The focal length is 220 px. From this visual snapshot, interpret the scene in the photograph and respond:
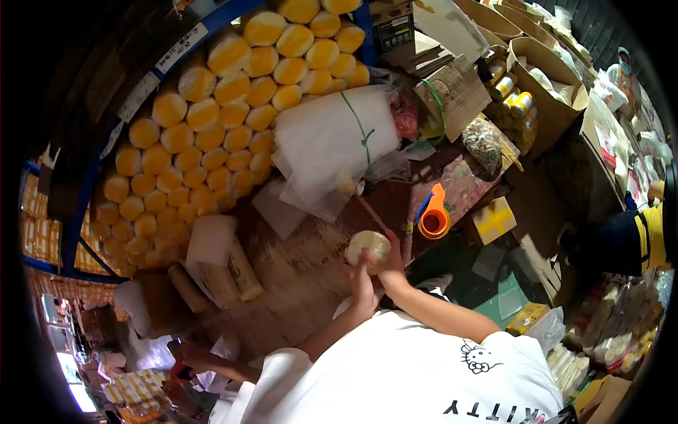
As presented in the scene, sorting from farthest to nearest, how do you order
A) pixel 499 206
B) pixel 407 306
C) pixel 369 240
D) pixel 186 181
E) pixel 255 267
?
pixel 499 206, pixel 255 267, pixel 186 181, pixel 369 240, pixel 407 306

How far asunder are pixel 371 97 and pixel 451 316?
601 mm

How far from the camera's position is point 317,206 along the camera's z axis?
25.54 inches

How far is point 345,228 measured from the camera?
0.70 metres

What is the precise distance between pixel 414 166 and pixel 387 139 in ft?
0.46

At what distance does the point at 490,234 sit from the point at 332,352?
1.06 meters

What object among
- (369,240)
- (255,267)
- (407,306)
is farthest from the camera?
(255,267)

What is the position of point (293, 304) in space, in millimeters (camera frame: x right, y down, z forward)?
(-188, 301, 661)

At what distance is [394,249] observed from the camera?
1.395ft

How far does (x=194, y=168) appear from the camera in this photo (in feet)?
1.69

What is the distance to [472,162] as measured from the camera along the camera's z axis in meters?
0.67

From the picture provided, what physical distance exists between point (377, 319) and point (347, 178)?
16.53 inches

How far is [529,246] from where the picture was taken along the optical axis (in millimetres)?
1034

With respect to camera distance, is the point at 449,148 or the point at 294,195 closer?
the point at 294,195

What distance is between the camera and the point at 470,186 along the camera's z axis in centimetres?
66.1

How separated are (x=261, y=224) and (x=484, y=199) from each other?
1323 mm

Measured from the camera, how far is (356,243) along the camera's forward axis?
0.44 metres

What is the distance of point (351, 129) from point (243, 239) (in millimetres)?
554

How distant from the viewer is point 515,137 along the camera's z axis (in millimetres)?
970

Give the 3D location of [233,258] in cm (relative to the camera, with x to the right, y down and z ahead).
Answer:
(-39.3, 14.9, 64.9)

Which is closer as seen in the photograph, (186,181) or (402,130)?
(186,181)

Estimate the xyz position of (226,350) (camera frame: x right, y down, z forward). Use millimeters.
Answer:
(-405, 447, 520)

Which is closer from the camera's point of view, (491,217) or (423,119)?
(423,119)
